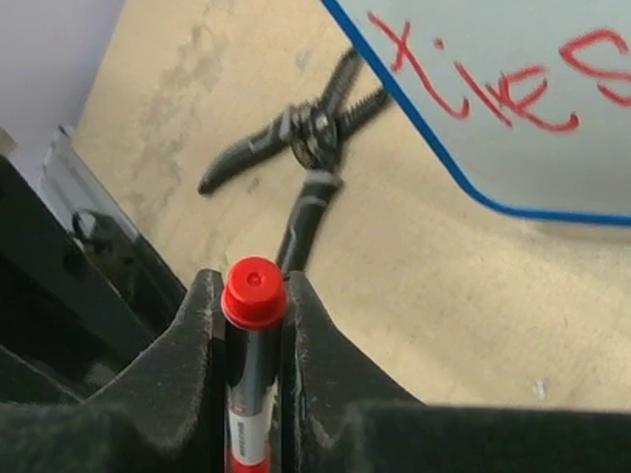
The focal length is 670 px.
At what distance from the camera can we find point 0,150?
203 millimetres

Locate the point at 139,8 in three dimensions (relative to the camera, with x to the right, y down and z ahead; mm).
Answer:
(-175, -227, 648)

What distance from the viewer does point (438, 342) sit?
0.315 meters

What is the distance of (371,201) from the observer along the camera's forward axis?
0.363 m

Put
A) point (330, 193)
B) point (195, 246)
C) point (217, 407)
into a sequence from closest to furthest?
point (217, 407)
point (330, 193)
point (195, 246)

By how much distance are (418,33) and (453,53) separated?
0.013m

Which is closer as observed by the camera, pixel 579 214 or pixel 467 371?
pixel 579 214

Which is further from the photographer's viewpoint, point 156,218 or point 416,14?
point 156,218

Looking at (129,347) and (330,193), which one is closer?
(129,347)

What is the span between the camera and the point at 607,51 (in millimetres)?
182

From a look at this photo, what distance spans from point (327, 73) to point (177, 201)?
17.2 cm

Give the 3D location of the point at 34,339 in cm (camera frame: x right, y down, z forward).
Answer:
(-8.6, 3.1, 20.0)

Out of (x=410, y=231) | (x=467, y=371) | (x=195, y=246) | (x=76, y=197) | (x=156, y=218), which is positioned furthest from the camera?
(x=76, y=197)

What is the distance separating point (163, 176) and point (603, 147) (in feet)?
1.283

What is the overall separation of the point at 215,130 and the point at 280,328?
15.74 inches

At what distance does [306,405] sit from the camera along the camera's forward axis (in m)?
0.078

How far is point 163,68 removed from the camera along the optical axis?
0.579 m

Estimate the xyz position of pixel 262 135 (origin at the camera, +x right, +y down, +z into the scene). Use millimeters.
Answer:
(-35, -66, 432)

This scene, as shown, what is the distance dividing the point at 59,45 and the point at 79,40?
22 millimetres

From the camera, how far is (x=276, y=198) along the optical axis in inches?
16.69

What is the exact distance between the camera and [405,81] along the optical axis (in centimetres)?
23.8

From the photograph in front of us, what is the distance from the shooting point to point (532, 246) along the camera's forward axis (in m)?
0.289

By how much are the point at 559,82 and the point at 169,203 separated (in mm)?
374
